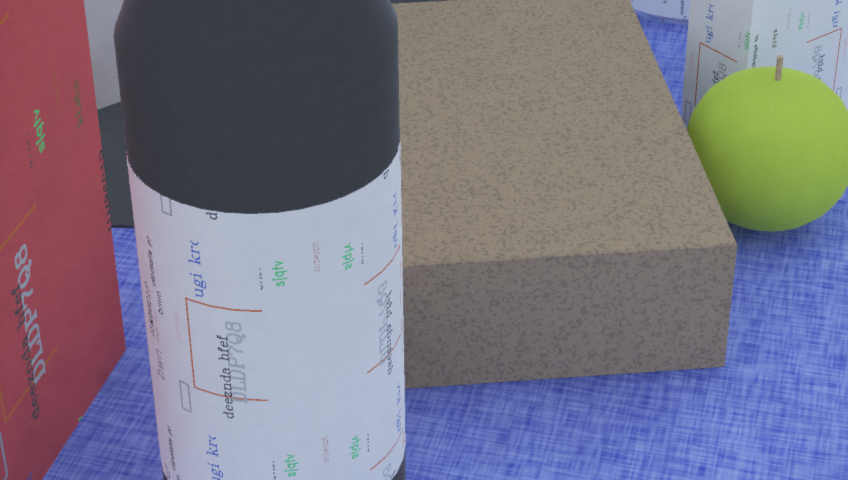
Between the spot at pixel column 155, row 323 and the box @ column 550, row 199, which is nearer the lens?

spot at pixel column 155, row 323

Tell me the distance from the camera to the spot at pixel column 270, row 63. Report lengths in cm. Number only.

46.2

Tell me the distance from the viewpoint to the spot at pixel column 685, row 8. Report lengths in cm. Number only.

88.8

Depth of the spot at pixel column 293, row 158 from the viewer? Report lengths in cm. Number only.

47.5

